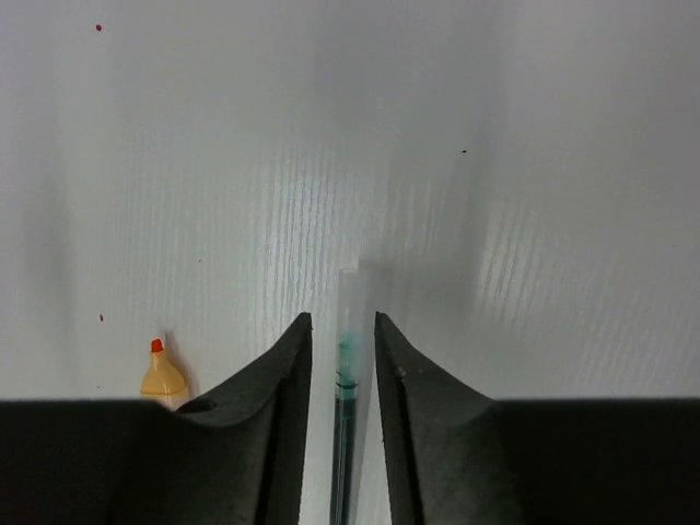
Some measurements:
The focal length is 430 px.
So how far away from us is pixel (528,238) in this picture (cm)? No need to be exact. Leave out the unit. 16
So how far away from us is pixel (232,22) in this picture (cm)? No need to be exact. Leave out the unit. 17
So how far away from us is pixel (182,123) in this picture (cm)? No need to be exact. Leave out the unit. 19
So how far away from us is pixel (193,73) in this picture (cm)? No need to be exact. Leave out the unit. 18
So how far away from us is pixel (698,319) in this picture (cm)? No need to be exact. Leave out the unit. 16
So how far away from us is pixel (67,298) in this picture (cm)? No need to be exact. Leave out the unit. 22
